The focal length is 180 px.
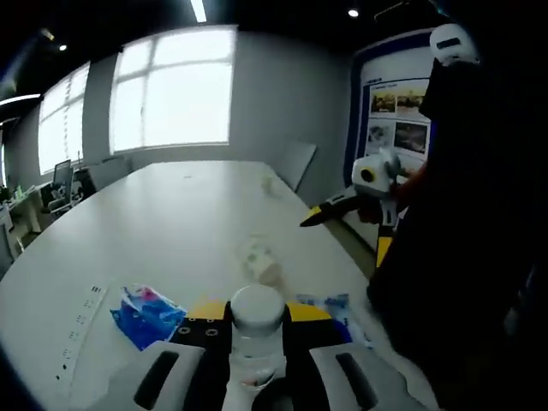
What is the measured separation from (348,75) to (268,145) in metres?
1.481

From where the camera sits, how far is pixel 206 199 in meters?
0.687

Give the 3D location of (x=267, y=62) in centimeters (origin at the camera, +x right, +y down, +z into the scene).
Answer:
(0.0, -172.5, 150.8)

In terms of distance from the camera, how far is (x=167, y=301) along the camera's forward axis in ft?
0.869

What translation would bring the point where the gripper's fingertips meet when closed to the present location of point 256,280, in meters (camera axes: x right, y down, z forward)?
(-0.019, 0.075, 0.215)

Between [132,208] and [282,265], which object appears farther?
[132,208]

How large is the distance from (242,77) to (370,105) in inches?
56.56

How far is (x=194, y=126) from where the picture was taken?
173.2cm

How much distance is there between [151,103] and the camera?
1493mm

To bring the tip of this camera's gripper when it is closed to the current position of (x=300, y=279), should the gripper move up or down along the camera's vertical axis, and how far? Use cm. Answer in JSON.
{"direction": "down", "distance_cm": 7.6}

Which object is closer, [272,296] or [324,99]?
[272,296]

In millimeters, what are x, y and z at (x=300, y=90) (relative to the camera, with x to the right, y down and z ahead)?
(385, -1449, 1705)

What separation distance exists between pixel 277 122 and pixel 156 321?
6.792 feet

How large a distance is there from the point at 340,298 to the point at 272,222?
317mm

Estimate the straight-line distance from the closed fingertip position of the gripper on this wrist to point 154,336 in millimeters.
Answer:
233

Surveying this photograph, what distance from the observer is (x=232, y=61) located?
4.758 ft

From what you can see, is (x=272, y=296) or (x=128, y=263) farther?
(x=128, y=263)

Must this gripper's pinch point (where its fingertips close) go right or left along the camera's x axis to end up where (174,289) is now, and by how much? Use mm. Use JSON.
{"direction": "left", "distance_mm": 175}

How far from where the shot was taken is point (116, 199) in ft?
2.182

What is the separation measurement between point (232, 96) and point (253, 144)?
618mm

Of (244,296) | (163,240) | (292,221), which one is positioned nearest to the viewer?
(244,296)

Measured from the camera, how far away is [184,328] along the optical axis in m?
0.070

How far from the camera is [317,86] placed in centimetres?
170.6

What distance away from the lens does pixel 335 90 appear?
174.2 centimetres

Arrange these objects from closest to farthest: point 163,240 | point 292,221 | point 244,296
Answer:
point 244,296, point 163,240, point 292,221

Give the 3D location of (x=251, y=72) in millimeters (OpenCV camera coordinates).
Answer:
(-179, -1588, 1540)

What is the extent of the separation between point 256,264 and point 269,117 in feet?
6.165
